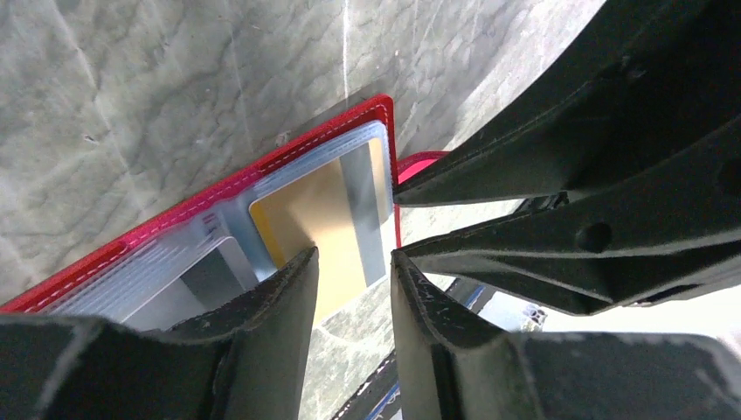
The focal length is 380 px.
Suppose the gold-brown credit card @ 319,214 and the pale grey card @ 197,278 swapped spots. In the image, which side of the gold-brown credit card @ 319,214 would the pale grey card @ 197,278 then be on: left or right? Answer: right
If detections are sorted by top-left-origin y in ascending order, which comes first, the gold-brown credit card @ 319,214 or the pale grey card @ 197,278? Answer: the gold-brown credit card
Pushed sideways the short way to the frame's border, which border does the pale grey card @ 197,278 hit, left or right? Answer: left
